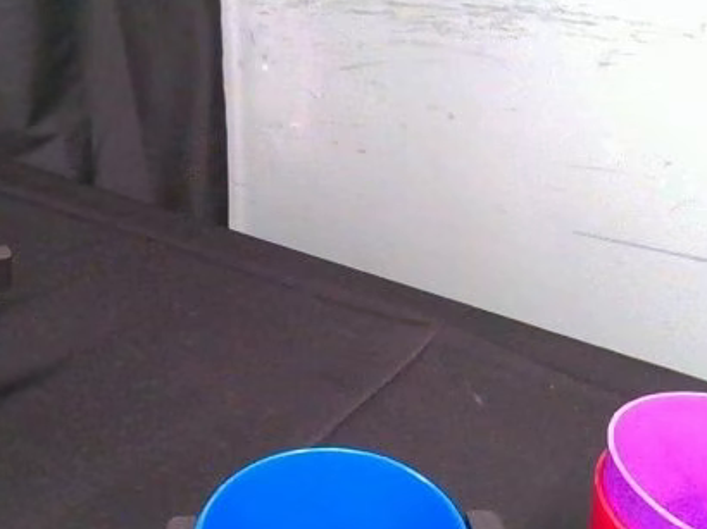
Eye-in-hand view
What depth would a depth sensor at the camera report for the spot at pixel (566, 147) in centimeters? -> 66.9 cm
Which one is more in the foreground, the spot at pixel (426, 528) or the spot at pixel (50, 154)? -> The spot at pixel (426, 528)
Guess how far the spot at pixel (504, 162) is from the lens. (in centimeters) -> 70.6 cm
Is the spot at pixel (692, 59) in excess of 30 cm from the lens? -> Yes
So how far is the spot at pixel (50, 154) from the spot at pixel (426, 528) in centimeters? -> 73.2 cm
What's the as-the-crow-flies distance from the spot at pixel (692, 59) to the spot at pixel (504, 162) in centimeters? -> 18.0 cm
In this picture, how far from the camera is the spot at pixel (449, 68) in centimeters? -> 70.8 cm
